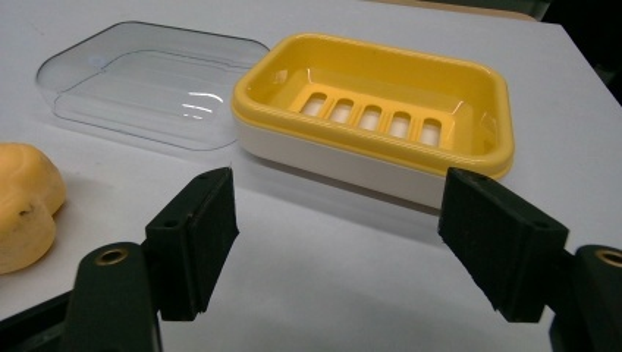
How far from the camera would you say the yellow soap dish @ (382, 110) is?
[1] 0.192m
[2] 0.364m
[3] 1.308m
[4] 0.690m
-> 1
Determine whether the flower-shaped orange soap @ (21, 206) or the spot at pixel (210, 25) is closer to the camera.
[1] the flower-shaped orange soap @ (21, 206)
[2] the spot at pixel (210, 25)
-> 1
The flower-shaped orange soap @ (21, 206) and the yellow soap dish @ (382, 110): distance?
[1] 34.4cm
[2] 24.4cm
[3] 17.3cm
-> 3
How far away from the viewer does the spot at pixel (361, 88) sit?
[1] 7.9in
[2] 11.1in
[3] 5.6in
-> 1
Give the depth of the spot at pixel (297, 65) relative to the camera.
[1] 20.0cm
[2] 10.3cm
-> 1
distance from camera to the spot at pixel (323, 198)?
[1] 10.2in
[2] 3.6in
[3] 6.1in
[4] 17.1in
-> 3
